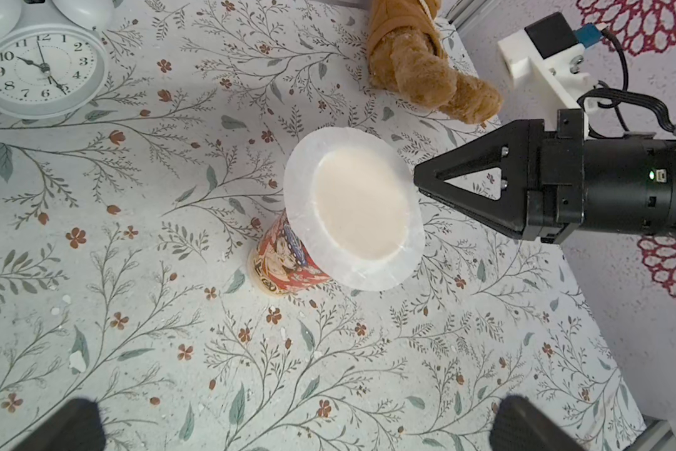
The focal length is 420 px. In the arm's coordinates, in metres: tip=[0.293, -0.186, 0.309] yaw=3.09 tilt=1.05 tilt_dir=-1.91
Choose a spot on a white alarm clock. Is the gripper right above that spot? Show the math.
White alarm clock: at (25, 18)
Going straight down, the gripper lands at: (136, 430)
Offset right in the picture ≈ -0.137 m
Offset up in the picture ≈ 0.248 m
Picture right, in the arm's axes = (cos(yaw), sin(yaw)) = (cos(3.09), sin(3.09)) = (-0.999, 0.052)
Picture up, in the arm's axes = (-sin(yaw), cos(yaw)) = (-0.052, -0.999)
Move = offset right · picture right + offset up · picture up = -0.137 · (-0.999, 0.052) + 0.248 · (-0.052, -0.999) = (0.124, -0.255) m
New position = tip + move = (0.293, -0.186) + (0.124, -0.255) = (0.417, -0.441) m
Length of the move = √(0.124² + (-0.255)²) = 0.284 m
Lined up (within 0.02 m)? 0.284 ≥ 0.02, so no
